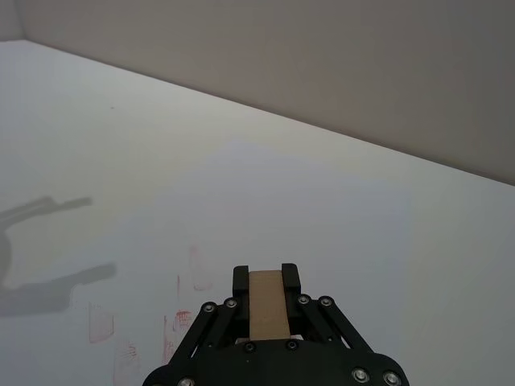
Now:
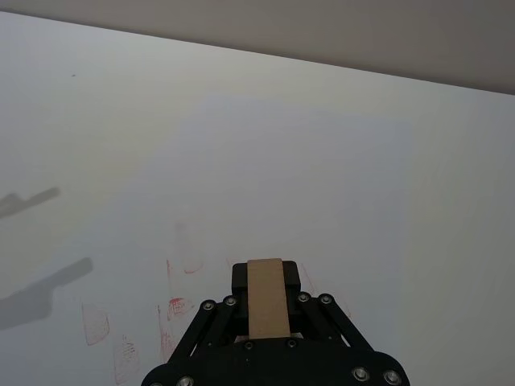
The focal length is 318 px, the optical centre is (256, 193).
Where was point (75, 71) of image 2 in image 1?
[120, 120]
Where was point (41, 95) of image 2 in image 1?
[88, 134]
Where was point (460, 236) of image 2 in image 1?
[458, 315]
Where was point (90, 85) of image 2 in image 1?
[132, 133]
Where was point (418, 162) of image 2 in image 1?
[420, 244]
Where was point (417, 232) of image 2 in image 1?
[417, 305]
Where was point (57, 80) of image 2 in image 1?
[104, 125]
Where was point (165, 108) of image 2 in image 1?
[196, 162]
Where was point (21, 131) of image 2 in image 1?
[65, 161]
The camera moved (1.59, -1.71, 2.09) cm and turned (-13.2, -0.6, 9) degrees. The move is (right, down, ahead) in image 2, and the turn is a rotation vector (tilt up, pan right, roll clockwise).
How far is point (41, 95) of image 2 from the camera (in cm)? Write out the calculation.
Match in image 1: (88, 134)
Lens distortion: small
With the camera's turn undone = (88, 134) rotated by (13.2, 0.6, -9) degrees = (68, 84)
Shift in x = 68 − 41 = 27 px
Pixels from centre = 68 − 256 = -188 px
Depth = (focal length × move right − pixels from centre × move ahead) / shift = (318 × 1.59 − (-188) × 2.09) / 27 = (505.62 − (-392.92)) / 27 = 898.54 / 27 = 33.3 cm
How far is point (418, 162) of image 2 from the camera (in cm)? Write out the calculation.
Match in image 1: (420, 244)
Lens distortion: small
With the camera's turn undone = (420, 244) rotated by (13.2, 0.6, -9) degrees = (424, 144)
Shift in y = 144 − 162 = -18 px
Pixels from centre = 144 − 193 = -49 px
Depth = (focal length × move down − pixels from centre × move ahead) / shift = (318 × (-1.71) − (-49) × 2.09) / (-18) = (-543.78 − (-102.41)) / (-18) = -441.37 / (-18) = 24.5 cm
